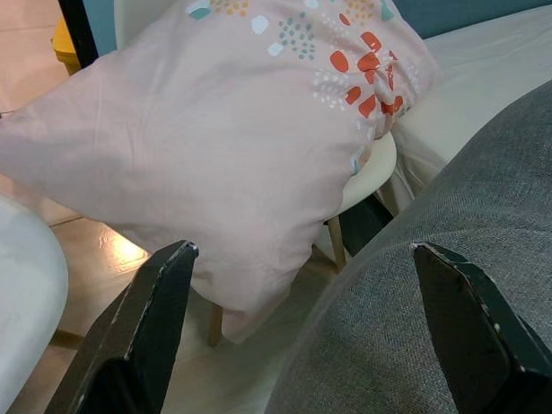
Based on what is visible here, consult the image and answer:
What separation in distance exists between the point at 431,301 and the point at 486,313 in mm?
26

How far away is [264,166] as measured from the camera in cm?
38.6

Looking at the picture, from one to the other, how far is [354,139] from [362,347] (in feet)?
1.138

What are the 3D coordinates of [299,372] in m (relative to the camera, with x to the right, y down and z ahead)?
(0.011, 0.074, 0.166)

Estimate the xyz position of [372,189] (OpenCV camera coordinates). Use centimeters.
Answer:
(14.6, -2.8, 55.6)

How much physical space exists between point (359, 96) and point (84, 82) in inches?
12.70

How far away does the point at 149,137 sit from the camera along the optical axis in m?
0.374

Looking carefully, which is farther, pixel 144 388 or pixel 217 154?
pixel 217 154

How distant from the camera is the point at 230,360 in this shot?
0.830 metres

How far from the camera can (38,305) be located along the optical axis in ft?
1.322

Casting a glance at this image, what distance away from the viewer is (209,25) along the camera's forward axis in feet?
1.366

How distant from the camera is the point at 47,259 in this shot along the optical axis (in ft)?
1.430

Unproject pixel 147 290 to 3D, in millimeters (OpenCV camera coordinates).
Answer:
(-28, 18, 81)

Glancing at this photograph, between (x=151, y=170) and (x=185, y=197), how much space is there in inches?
1.72

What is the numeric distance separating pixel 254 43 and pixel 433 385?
1.319ft

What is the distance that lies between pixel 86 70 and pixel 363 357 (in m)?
0.426

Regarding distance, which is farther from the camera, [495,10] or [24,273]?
[495,10]

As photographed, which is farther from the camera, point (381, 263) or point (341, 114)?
point (341, 114)

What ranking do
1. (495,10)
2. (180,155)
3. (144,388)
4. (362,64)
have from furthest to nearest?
(495,10), (362,64), (180,155), (144,388)

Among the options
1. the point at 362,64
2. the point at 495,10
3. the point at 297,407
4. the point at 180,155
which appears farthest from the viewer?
the point at 495,10

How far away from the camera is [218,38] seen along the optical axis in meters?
0.413

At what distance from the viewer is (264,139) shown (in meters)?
0.394

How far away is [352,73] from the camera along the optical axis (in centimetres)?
46.7
